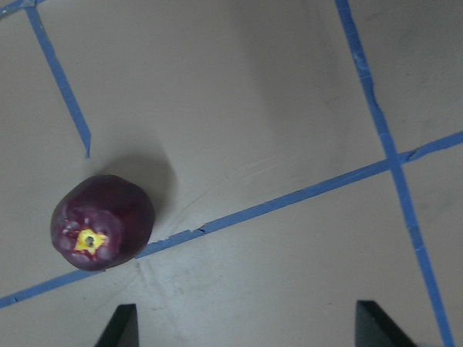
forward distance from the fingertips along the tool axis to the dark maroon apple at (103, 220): 3.8 in
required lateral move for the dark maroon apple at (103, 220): left
